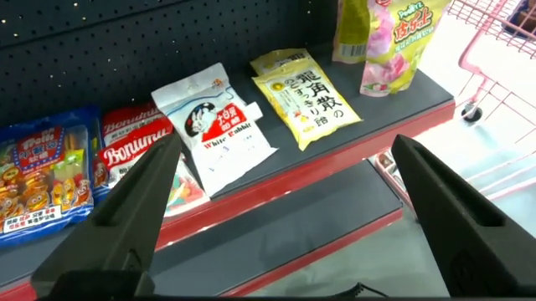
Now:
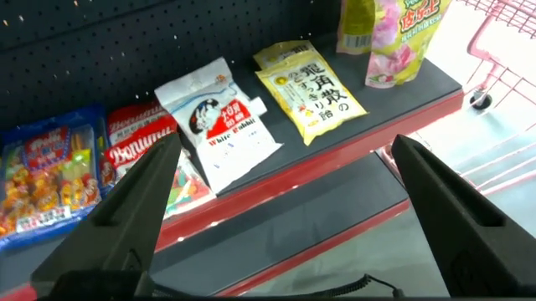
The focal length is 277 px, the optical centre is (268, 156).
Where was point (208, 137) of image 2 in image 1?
[203, 140]
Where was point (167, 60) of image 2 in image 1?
[165, 63]
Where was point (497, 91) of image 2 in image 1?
[487, 104]
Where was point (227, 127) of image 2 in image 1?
[222, 130]
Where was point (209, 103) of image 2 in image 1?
[206, 106]
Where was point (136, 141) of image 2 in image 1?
[131, 143]
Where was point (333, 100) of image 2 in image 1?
[328, 107]
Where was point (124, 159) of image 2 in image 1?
[118, 160]
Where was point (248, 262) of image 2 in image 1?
[240, 269]
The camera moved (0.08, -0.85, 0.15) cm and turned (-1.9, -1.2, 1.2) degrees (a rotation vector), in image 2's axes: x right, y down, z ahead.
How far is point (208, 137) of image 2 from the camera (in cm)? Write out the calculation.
In image 1: (203, 140)
Lens distortion: small
Corrected for the turn = (203, 140) rotated by (1.9, 1.2, -1.2) degrees = (209, 132)
Shift in y = 132 - 137 = -5 px, too small to triangulate
Depth by eye ≈ 45.5 cm
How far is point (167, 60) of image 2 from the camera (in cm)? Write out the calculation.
In image 1: (165, 63)
Lens distortion: small
Corrected for the turn = (165, 63) rotated by (1.9, 1.2, -1.2) degrees = (168, 56)
Shift in y = 56 - 60 = -4 px, too small to triangulate
Depth by eye ≈ 53.9 cm
